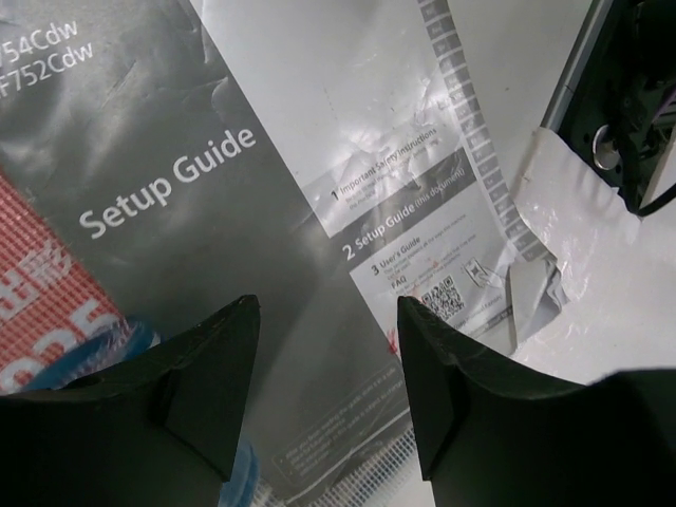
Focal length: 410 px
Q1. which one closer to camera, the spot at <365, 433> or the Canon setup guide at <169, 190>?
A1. the Canon setup guide at <169, 190>

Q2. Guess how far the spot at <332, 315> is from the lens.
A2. around 188 mm

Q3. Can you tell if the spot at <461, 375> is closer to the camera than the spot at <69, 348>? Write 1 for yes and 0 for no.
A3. 1

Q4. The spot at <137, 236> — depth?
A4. around 152 mm

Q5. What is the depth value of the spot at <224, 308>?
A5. around 128 mm

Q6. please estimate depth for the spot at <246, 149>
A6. around 163 mm

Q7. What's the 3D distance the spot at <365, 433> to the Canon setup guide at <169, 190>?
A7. around 147 mm

